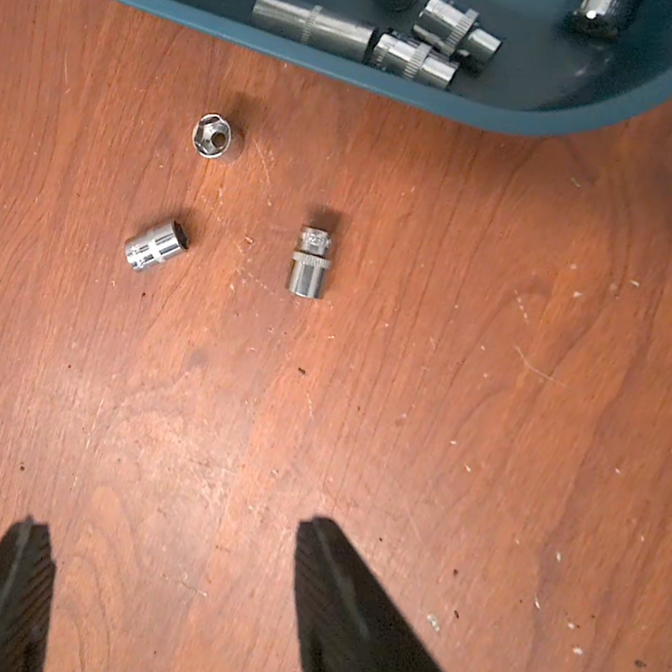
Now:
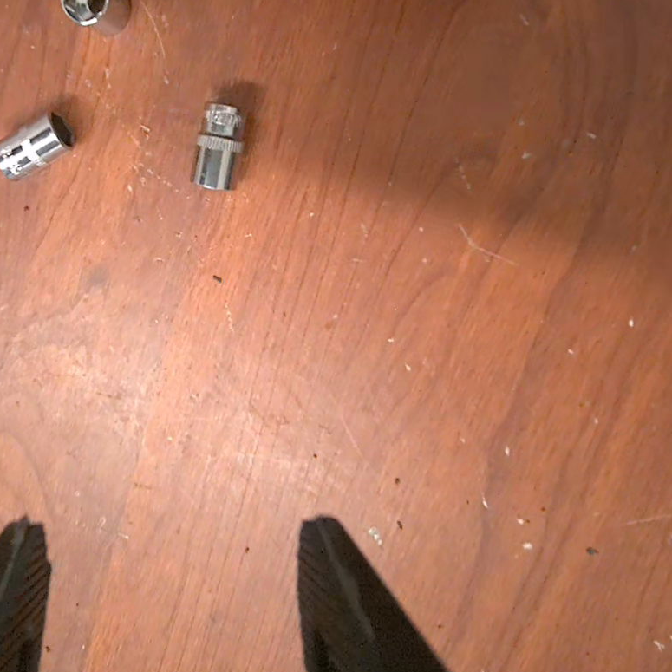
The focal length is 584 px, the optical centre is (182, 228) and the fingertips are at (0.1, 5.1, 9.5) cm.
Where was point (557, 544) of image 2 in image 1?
[606, 653]
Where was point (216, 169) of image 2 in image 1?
[308, 280]
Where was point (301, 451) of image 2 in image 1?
[367, 533]
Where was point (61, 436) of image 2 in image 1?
[154, 494]
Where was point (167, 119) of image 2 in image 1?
[268, 233]
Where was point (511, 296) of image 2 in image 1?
[562, 415]
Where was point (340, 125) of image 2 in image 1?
[414, 253]
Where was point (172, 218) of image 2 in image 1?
[266, 315]
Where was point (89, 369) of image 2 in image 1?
[184, 438]
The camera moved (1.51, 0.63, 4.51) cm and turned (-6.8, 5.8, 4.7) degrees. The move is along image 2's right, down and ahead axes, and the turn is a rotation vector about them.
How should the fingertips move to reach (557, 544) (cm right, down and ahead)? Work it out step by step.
Same point in image 1: (606, 653)
Lens distortion: small, but non-square pixels can throw off triangulation
Depth by eye ≈ 18.6 cm
Right of the camera ≈ 12.0 cm
Down from the camera ≈ 9.4 cm
Offset = (right, down, depth) - fingertips = (12.0, 9.4, 18.6) - (0.1, 5.1, 9.5) = (11.9, 4.3, 9.1) cm
Between the fingers? no
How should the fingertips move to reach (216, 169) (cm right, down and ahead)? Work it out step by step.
Same point in image 1: (308, 280)
Lens distortion: small, but non-square pixels can throw off triangulation
Depth by eye ≈ 18.6 cm
Right of the camera = (x - centre x) · depth / focal length = (216 - 182) · 18.6 / 584 = 1.1 cm
Down from the camera = (y - centre y) · depth / focal length = (169 - 228) · 18.6 / 584 = -1.9 cm
Offset = (right, down, depth) - fingertips = (1.1, -1.9, 18.6) - (0.1, 5.1, 9.5) = (1.0, -7.0, 9.1) cm
Between the fingers? no
